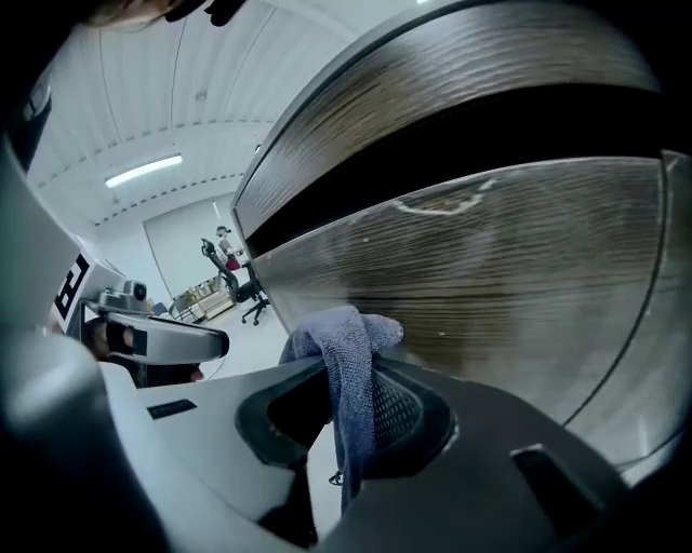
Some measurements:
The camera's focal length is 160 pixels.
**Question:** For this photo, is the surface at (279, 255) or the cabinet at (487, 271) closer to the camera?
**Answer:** The cabinet at (487, 271).

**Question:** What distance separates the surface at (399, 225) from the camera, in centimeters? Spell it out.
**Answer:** Eight centimetres.

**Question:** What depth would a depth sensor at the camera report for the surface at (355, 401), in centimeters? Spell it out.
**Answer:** Eight centimetres.

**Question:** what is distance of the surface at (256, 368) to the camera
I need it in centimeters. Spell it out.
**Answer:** Ninety-eight centimetres.

